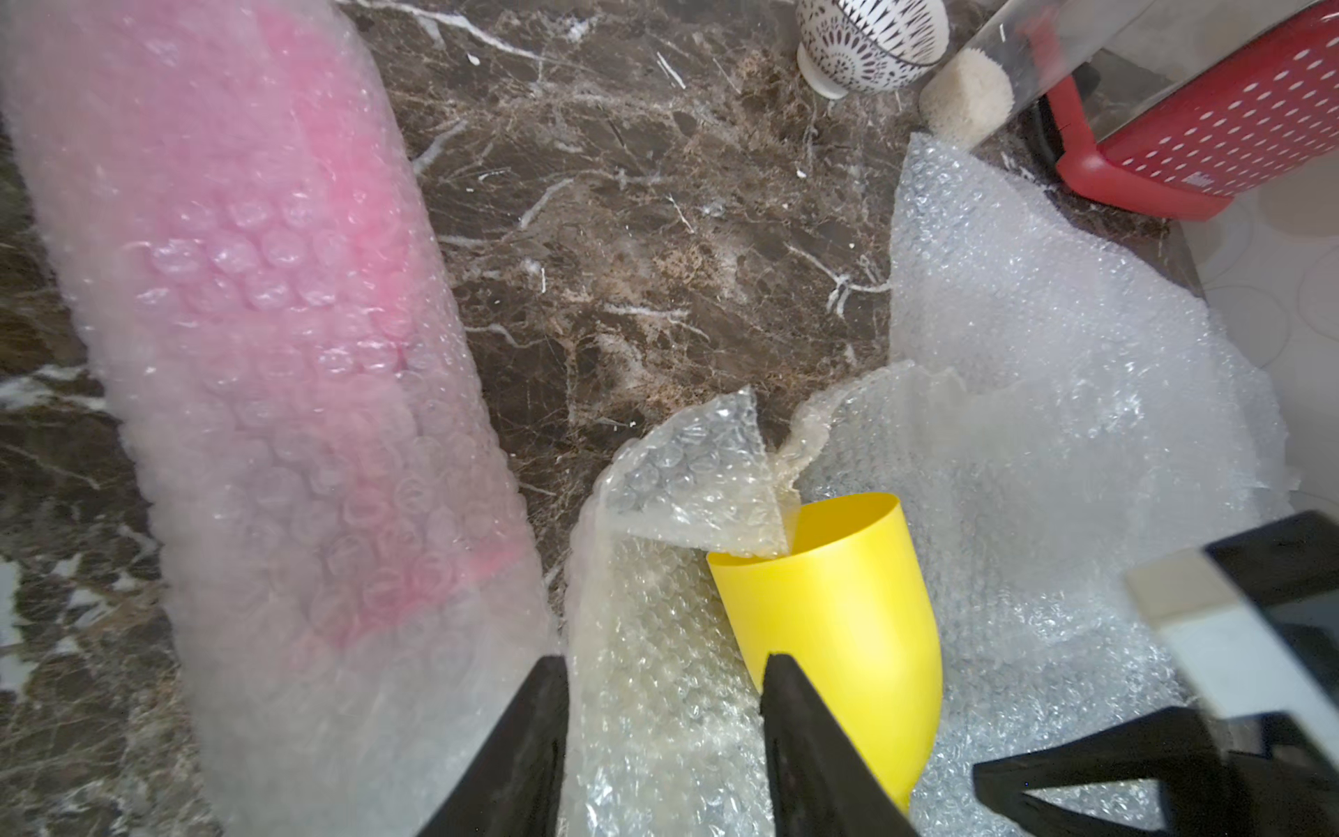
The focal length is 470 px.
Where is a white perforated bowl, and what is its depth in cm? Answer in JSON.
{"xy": [872, 44], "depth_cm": 27.9}
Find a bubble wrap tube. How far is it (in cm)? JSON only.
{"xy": [216, 167], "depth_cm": 11.2}
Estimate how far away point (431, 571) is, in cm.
12.0
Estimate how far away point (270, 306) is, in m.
0.114
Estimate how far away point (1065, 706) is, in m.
0.298
